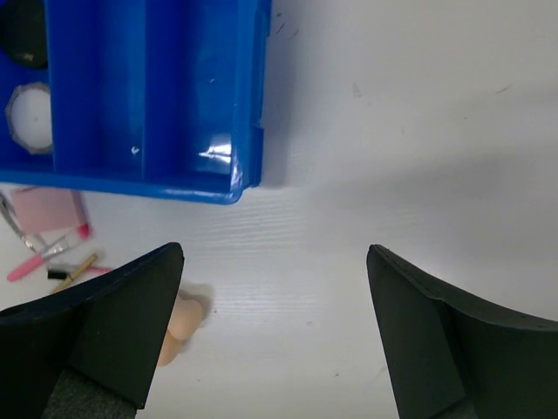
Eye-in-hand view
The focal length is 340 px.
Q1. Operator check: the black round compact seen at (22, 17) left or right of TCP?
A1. left

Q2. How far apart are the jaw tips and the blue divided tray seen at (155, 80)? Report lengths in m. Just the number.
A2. 0.21

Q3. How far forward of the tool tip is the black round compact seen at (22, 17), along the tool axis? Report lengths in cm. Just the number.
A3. 24

